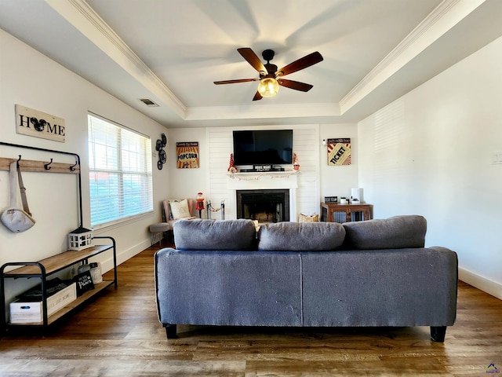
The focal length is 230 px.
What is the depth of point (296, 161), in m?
5.04
